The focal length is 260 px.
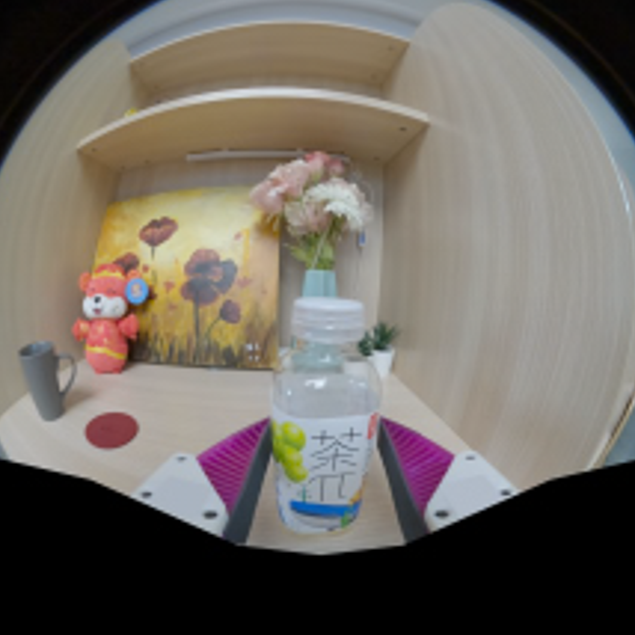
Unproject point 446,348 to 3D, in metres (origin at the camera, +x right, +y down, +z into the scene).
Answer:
(0.187, 0.045, 0.342)

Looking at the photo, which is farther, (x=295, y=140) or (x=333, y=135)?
(x=295, y=140)

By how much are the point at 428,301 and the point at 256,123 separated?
1.530 feet

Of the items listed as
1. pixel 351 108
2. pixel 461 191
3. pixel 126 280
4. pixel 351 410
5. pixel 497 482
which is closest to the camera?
pixel 497 482

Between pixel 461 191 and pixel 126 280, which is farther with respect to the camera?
pixel 126 280

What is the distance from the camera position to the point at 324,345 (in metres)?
0.13

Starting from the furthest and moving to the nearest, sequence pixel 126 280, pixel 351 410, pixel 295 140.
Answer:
1. pixel 295 140
2. pixel 126 280
3. pixel 351 410

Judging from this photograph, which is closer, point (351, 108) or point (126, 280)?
point (351, 108)

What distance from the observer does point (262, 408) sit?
37.0 centimetres

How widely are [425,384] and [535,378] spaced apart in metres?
0.23

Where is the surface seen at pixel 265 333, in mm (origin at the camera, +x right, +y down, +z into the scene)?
(-104, 32, 512)

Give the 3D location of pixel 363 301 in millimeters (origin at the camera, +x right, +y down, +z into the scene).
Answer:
(113, -40, 633)

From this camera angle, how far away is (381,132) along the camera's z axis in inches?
15.91

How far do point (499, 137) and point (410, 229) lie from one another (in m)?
0.28

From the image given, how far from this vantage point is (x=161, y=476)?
7.6 cm

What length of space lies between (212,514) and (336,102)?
19.80 inches

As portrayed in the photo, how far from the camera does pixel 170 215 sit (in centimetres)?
49.4

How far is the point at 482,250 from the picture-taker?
0.26 meters

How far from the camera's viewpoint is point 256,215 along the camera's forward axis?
0.52m

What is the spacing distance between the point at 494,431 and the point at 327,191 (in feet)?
1.43

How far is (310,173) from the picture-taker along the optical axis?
0.40 metres

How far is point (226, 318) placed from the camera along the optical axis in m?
0.50

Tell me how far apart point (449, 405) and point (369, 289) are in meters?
0.37
